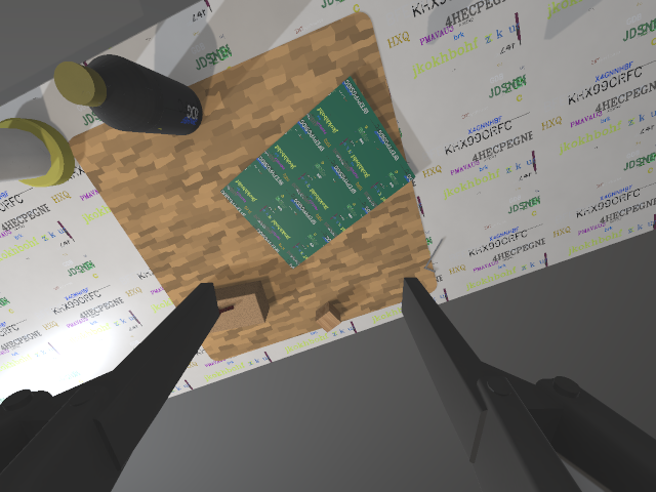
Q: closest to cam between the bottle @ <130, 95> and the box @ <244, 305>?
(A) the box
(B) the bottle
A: (B) the bottle
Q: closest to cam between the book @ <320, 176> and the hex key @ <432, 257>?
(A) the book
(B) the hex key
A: (A) the book
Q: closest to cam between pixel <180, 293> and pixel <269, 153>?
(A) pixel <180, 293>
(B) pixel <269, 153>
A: (B) pixel <269, 153>
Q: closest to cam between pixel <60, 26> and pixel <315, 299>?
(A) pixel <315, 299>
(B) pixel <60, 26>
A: (A) pixel <315, 299>
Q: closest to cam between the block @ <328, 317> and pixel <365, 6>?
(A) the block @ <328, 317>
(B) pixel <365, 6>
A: (B) pixel <365, 6>
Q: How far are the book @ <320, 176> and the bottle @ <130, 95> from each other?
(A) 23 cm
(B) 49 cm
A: (A) 23 cm
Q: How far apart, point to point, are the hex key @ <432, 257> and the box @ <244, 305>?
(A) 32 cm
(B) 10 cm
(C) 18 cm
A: (A) 32 cm
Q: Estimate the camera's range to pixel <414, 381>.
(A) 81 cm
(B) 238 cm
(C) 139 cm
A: (C) 139 cm
